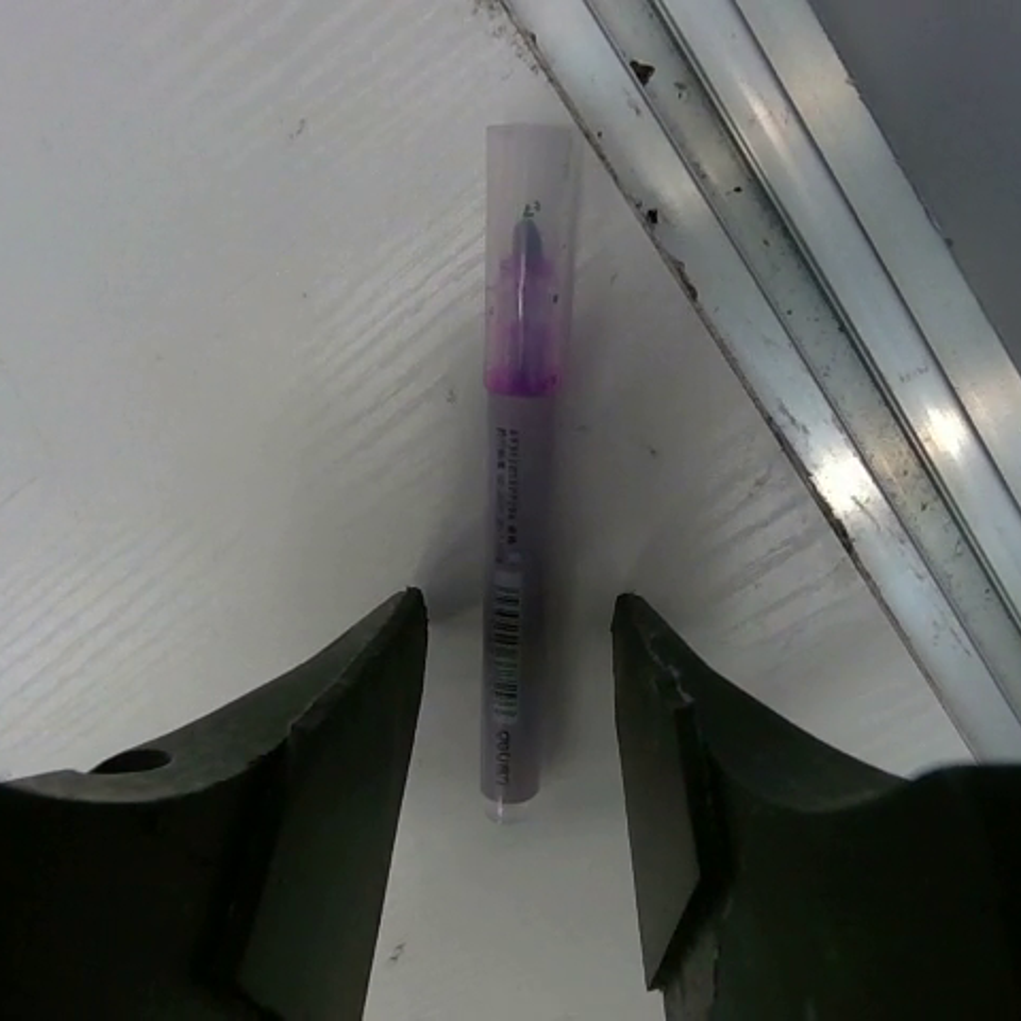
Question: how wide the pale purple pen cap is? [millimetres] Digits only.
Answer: 13

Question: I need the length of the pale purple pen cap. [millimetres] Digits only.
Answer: 40

